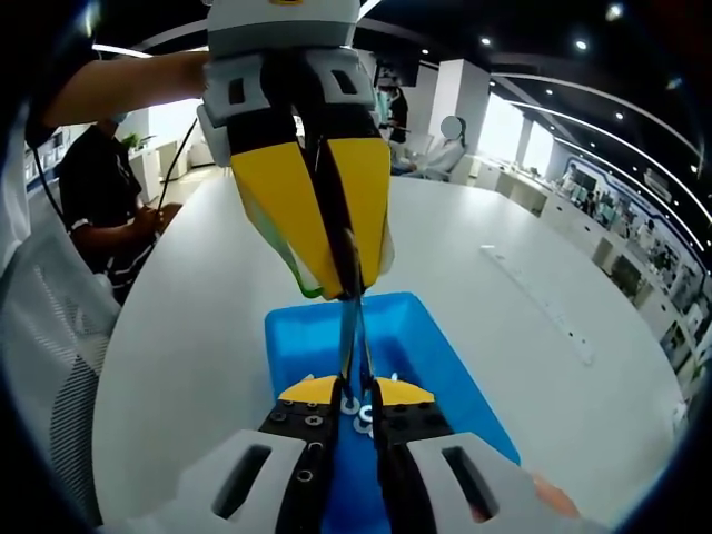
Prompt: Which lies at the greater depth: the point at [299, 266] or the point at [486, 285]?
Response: point at [486, 285]

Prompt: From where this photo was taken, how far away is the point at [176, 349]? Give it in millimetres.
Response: 162

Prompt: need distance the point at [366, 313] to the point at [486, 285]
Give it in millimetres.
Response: 220

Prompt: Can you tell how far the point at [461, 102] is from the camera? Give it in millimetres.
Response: 2946

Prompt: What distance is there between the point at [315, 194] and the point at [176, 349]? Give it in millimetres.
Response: 210

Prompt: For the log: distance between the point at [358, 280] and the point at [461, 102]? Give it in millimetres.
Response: 4430

